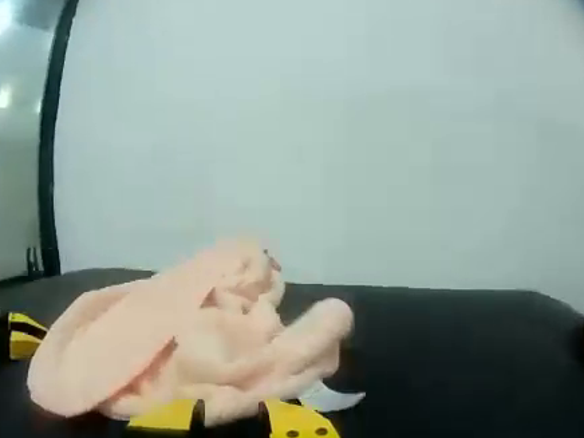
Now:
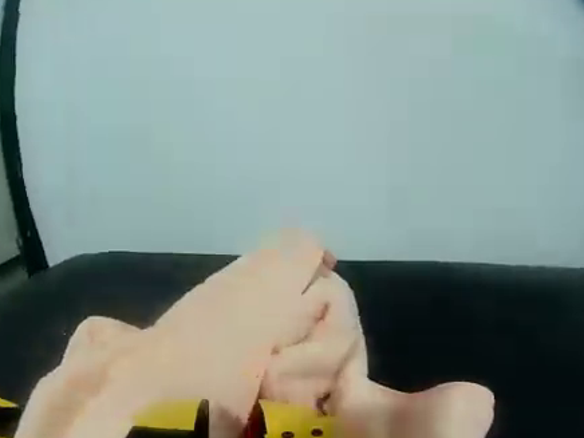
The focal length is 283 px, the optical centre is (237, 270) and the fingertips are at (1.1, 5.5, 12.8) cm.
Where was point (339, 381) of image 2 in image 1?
[256, 302]
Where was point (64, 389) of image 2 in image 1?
[93, 301]
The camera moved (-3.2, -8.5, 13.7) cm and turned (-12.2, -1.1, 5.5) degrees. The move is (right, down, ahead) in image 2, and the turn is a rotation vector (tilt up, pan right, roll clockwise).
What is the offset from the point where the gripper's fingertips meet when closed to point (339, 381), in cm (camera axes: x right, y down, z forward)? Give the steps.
Match in image 1: (256, 302)
Lens distortion: too large to triangulate
Estimated depth ≈ 13.5 cm
Right of the camera ≈ 5.4 cm
Down from the camera ≈ 5.9 cm
Offset = (right, down, depth) − fingertips = (5.4, 5.9, 13.5) − (1.1, 5.5, 12.8) = (4.3, 0.4, 0.7) cm
Would closing now pinch that exact spot? maybe
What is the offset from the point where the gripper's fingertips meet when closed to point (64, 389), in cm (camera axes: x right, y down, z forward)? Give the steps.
Match in image 1: (93, 301)
Lens distortion: too large to triangulate
Estimated depth ≈ 13.5 cm
Right of the camera ≈ -10.3 cm
Down from the camera ≈ 7.1 cm
Offset = (right, down, depth) − fingertips = (-10.3, 7.1, 13.5) − (1.1, 5.5, 12.8) = (-11.4, 1.6, 0.7) cm
Would closing now pinch that exact spot? no
